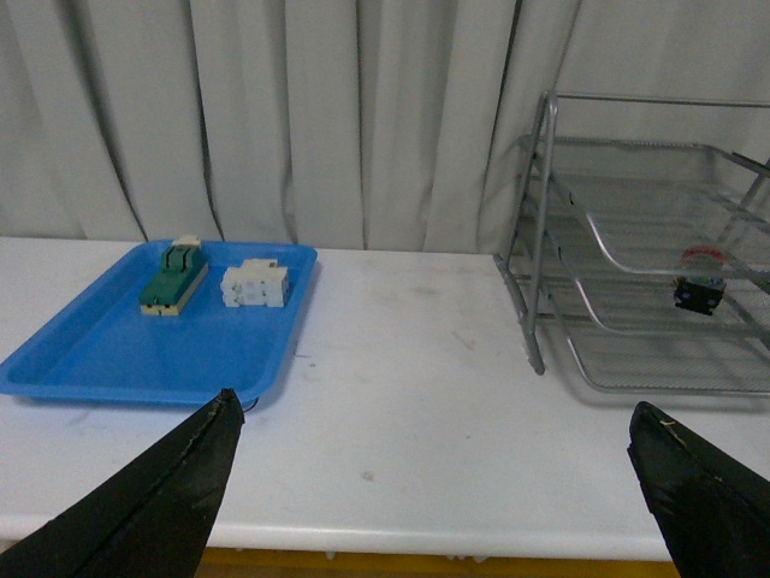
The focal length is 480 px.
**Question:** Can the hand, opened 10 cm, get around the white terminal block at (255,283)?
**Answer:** yes

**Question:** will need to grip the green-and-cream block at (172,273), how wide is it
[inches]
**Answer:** 2.1 in

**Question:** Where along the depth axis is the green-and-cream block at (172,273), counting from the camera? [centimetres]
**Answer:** 60.9 cm

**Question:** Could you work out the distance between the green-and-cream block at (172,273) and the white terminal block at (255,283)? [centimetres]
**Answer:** 11.2 cm

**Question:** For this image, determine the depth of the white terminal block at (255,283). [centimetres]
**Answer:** 59.4 cm

